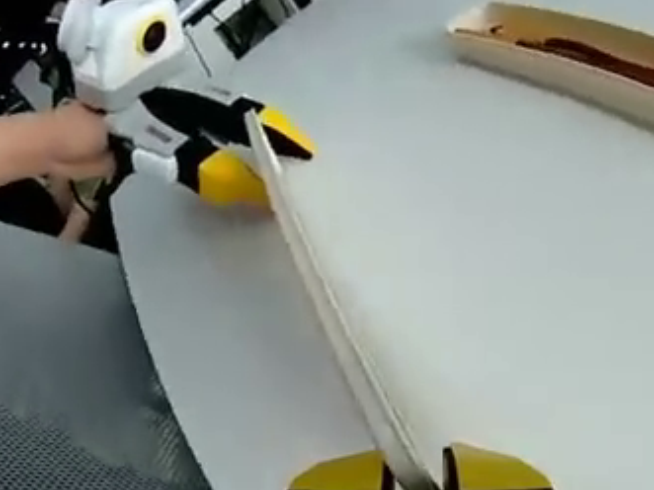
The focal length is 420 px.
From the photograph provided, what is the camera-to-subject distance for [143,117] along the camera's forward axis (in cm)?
25.4

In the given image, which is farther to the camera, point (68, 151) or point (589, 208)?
point (68, 151)

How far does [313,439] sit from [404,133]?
181 millimetres

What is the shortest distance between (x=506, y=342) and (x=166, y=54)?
27.0cm

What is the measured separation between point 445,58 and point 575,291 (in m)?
0.213

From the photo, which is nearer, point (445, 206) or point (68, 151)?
point (445, 206)

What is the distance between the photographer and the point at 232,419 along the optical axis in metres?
0.195

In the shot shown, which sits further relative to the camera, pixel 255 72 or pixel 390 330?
pixel 255 72

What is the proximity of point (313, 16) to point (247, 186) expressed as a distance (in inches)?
16.05

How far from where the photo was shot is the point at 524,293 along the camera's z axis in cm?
14.9

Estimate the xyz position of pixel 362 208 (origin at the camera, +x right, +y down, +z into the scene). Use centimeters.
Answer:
(1.9, -2.0, 22.9)

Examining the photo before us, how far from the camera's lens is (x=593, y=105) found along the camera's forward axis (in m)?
0.180

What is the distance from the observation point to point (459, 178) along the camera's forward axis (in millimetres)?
202

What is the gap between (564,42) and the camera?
0.205 meters

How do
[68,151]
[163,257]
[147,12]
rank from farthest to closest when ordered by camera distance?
[163,257] → [68,151] → [147,12]

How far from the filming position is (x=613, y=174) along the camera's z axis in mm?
153

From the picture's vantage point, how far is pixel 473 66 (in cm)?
25.6

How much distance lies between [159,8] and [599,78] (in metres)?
0.262

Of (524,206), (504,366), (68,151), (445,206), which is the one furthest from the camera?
(68,151)

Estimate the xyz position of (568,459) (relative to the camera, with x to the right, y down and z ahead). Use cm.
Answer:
(7.5, 7.0, 10.6)

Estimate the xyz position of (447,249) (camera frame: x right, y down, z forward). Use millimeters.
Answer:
(54, 2, 182)

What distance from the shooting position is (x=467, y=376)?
5.64 inches

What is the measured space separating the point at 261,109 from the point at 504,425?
249mm
